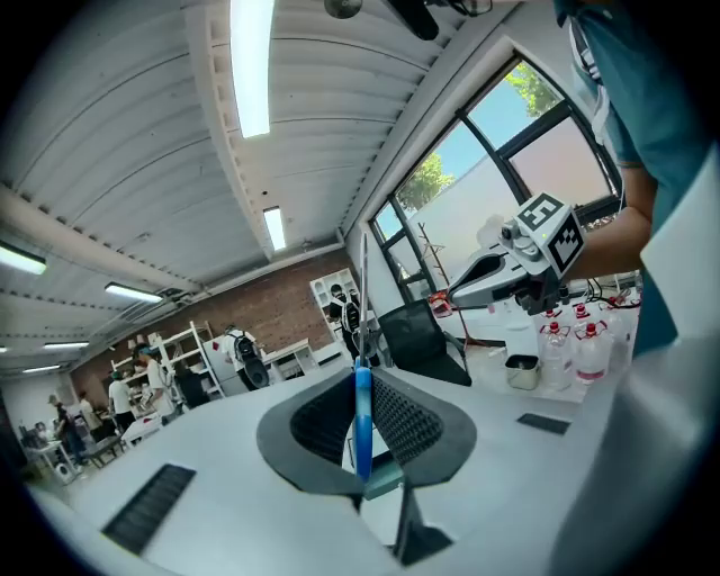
Question: Give me the range from the camera to the spot at 242,227.
Answer: 2.4 m

Question: Range to the spot at 210,315?
Answer: 3.3 m

Question: The spot at 498,212 — depth?
Answer: 1.5 m

